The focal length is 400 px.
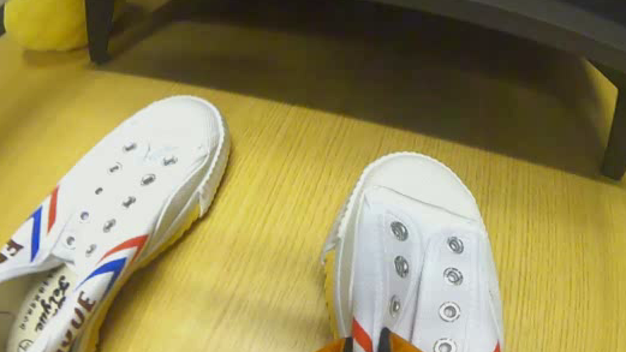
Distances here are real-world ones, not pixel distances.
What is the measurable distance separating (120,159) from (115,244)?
57 millimetres

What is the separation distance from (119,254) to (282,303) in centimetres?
8.5

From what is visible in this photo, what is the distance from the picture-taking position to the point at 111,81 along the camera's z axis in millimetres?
278

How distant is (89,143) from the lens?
24.2 centimetres

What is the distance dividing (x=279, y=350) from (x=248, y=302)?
0.104 feet

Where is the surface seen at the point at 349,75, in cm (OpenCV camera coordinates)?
(2.6, -8.7, 28.1)

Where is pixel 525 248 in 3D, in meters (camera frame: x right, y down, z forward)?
(0.125, 0.049, 0.197)

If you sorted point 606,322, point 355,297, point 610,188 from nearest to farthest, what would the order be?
point 355,297 → point 606,322 → point 610,188

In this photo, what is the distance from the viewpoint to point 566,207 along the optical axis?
21.3cm

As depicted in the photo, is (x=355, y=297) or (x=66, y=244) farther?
(x=66, y=244)

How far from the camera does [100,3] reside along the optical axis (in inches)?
9.59

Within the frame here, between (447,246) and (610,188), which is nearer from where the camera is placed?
(447,246)

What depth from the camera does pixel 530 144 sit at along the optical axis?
0.803 ft

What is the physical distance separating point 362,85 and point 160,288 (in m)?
0.21

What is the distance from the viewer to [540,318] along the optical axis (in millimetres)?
170

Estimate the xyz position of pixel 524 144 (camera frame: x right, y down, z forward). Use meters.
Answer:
(0.152, -0.027, 0.245)

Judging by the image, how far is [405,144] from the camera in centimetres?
24.3

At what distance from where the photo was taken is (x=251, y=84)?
27.2cm

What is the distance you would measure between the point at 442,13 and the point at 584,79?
248 millimetres

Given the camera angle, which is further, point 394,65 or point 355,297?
point 394,65

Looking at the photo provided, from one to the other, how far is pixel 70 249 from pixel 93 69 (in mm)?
207

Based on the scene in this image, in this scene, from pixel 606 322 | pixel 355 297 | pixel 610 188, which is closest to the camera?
pixel 355 297

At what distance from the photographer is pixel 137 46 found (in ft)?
0.99
